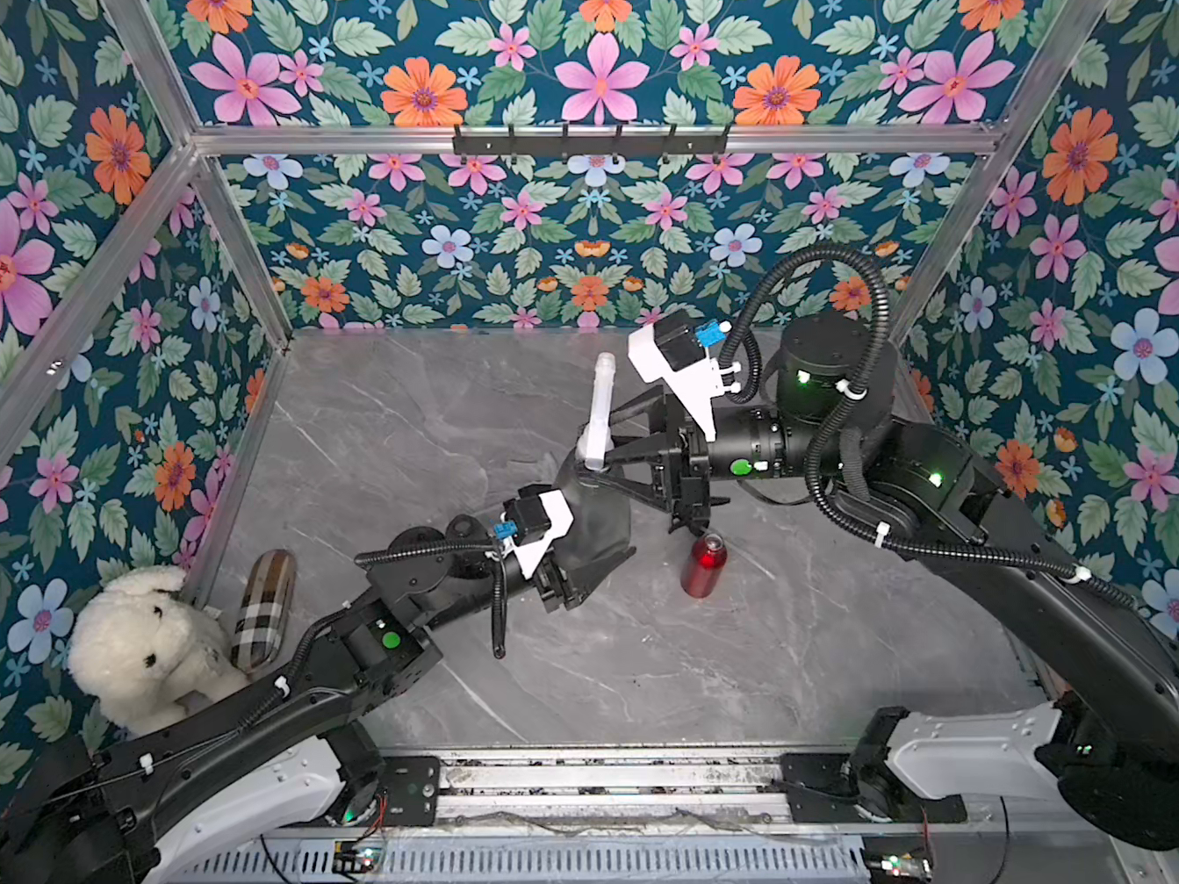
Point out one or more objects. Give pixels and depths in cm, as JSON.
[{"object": "plaid cylinder pouch", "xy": [263, 606], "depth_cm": 86.7}, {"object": "red can", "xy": [700, 573], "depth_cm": 87.3}]
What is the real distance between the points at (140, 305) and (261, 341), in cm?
34.7
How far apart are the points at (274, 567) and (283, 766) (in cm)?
35.0
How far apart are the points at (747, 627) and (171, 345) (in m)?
0.918
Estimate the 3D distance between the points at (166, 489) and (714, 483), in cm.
81.7
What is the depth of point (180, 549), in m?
0.962
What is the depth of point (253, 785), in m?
0.564
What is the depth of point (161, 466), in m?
0.926
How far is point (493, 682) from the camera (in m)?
0.838
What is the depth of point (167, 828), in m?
0.438
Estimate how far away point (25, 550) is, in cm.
69.5
